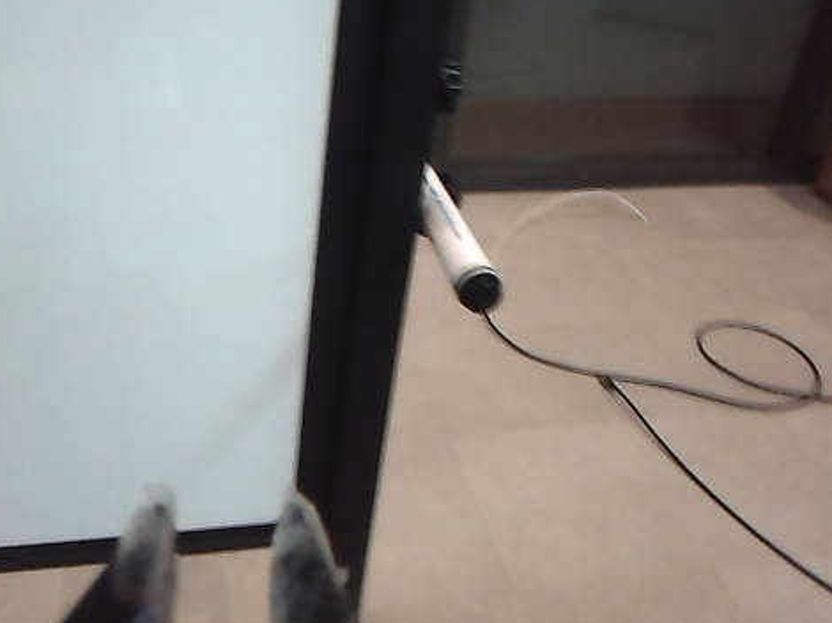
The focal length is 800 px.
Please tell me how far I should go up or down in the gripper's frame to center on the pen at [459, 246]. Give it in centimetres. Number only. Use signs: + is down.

7.7

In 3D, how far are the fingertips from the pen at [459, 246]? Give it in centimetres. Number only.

19.7

